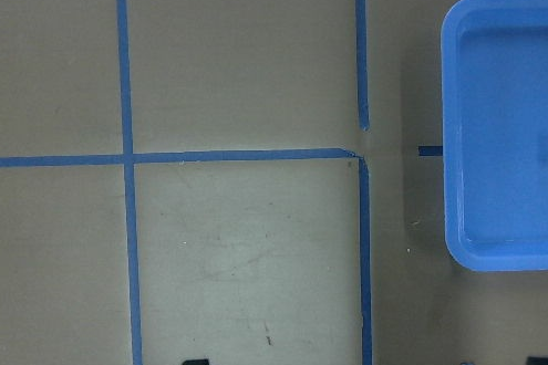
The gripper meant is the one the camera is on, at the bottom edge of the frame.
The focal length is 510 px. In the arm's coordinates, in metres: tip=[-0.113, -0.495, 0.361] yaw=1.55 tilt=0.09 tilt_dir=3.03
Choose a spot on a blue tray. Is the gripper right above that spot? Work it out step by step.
Blue tray: pixel (543, 68)
Going straight down, the gripper lands at: (343, 228)
Gap right in the image ~ 0.205 m
Gap up in the image ~ 0.159 m
Image right, in the arm's axes = (cos(yaw), sin(yaw)) = (cos(1.55), sin(1.55)) = (0.021, 1.000)
Image up, in the arm's axes = (-sin(yaw), cos(yaw)) = (-1.000, 0.021)
Move = gap right * image right + gap up * image up = 0.205 * (0.021, 1.000) + 0.159 * (-1.000, 0.021) = (-0.155, 0.208) m
Goal = tip + move = (-0.113, -0.495) + (-0.155, 0.208) = (-0.268, -0.287) m
Length of the move = sqrt((-0.155)**2 + 0.208**2) = 0.259 m
Lined up (within 0.02 m)? 0.259 >= 0.02, so no
